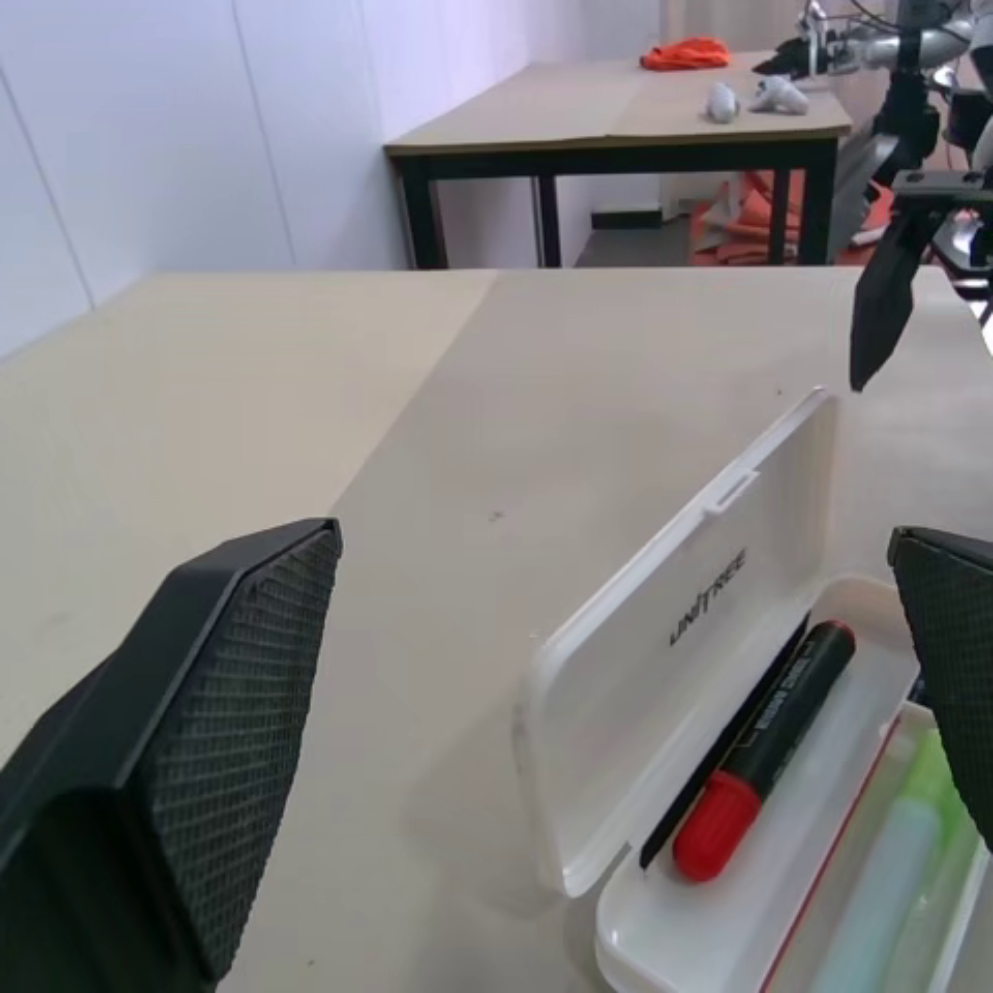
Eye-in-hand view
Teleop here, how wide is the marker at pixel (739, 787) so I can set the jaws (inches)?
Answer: 0.7 inches.
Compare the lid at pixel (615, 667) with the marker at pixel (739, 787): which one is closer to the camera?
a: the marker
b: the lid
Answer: b
